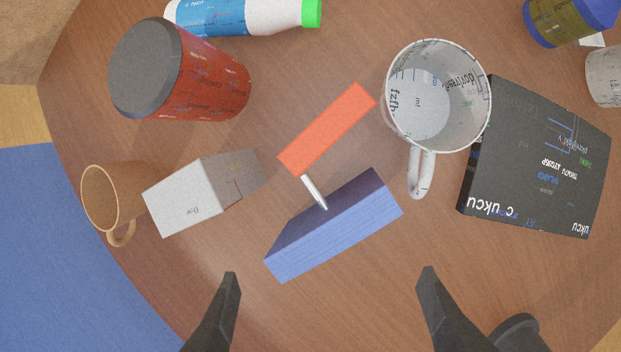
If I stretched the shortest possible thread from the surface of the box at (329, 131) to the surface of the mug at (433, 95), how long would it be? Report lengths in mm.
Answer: 13 mm
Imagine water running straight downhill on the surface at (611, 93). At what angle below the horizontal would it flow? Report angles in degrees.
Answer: 90 deg
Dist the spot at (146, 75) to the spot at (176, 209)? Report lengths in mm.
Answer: 89 mm
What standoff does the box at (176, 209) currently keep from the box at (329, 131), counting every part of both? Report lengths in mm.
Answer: 50 mm
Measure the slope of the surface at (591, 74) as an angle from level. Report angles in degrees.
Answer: 90 deg
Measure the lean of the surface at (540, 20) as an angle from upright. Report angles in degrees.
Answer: 0 deg
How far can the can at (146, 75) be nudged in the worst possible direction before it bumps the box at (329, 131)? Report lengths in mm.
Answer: 71 mm
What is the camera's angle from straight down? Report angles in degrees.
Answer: 12 deg
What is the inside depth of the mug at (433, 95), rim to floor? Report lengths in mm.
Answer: 67 mm
